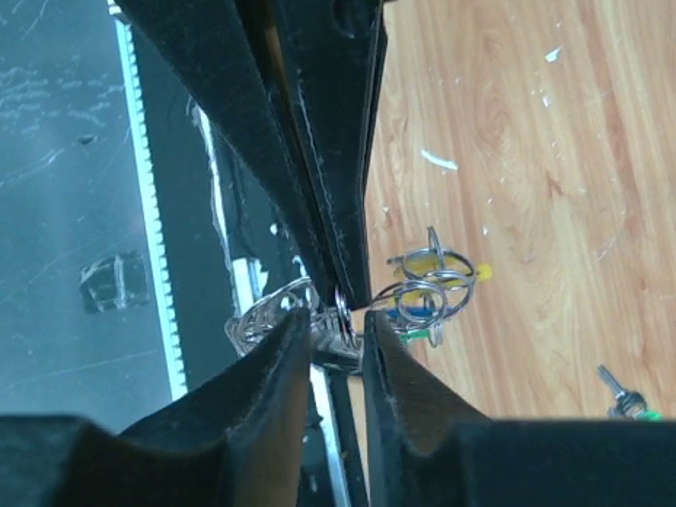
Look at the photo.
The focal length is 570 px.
Prompt: Estimate the distance that separates point [598, 66] and point [219, 60]. Use centimeters.
Response: 47.6

Prompt: Does point [79, 351] lie beyond 87 cm of the camera?
Response: No

Prompt: please estimate depth for point [625, 21]
Use centimeters.
Response: 48.5

Prompt: Report the depth value at point [429, 356]. Use centimeters.
Response: 47.2

Prompt: Kindly provide the distance between point [118, 260] and point [300, 108]. Use centimeters.
Response: 42.6

